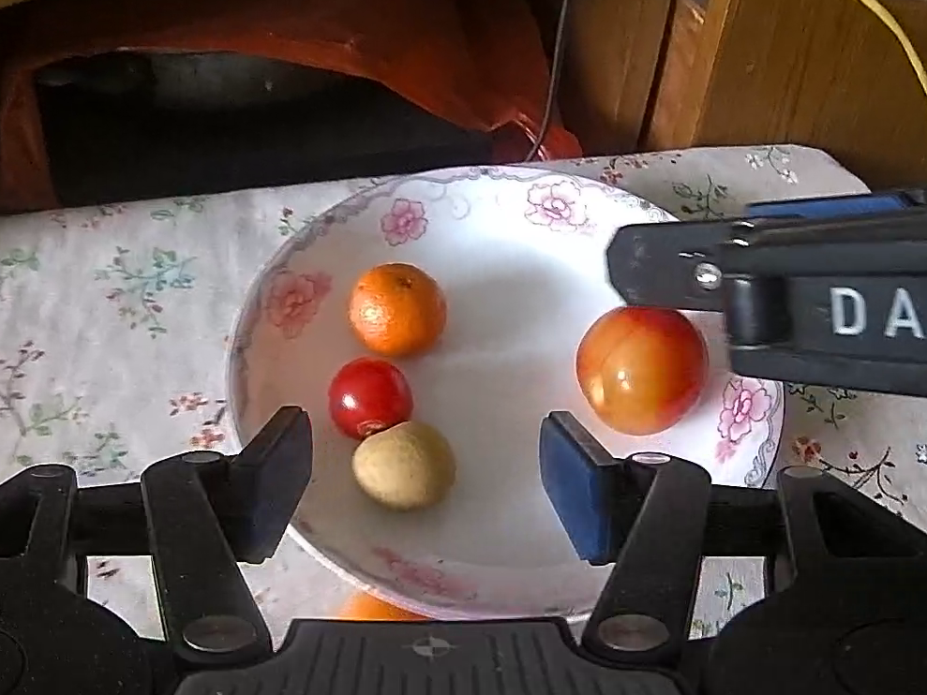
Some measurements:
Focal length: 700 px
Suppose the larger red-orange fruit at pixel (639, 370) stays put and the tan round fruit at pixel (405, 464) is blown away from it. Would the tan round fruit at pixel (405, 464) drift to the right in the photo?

no

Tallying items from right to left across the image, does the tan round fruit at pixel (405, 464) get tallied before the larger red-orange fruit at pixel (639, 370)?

no

